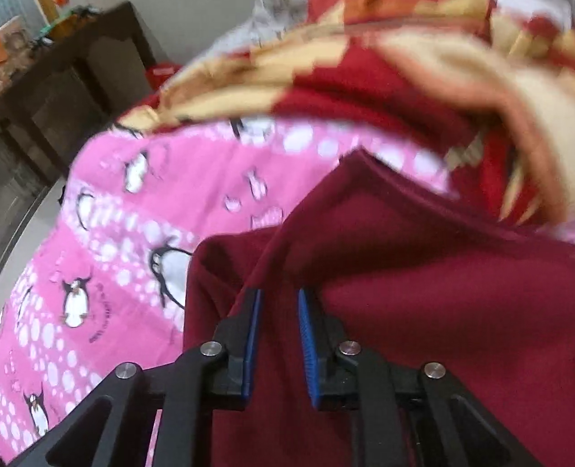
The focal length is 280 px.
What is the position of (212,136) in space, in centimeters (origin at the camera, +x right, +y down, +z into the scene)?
(-5.6, -7.3, 19.6)

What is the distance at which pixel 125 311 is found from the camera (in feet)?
0.580

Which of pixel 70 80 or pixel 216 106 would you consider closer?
pixel 216 106

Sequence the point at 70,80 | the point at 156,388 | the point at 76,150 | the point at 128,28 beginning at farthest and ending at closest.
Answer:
the point at 76,150 → the point at 70,80 → the point at 128,28 → the point at 156,388

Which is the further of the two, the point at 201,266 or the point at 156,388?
the point at 201,266

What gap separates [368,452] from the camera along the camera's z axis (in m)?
0.043

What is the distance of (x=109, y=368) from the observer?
0.519 ft

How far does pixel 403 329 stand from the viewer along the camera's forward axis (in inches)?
4.14

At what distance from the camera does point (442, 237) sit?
11.0 centimetres

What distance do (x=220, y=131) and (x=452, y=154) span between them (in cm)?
16.3

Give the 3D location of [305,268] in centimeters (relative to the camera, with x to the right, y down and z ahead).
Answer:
(0.8, 1.6, 12.1)

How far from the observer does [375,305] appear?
110 mm

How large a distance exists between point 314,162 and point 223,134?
0.076 metres

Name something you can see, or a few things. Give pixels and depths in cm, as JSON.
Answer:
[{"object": "garment", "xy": [437, 327], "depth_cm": 10.1}, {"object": "dark wooden table", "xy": [91, 80], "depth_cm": 146.3}]

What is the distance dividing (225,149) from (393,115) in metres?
0.117

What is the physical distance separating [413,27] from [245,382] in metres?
0.322

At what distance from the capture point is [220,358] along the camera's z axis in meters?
0.074

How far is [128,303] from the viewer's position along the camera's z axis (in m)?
0.179
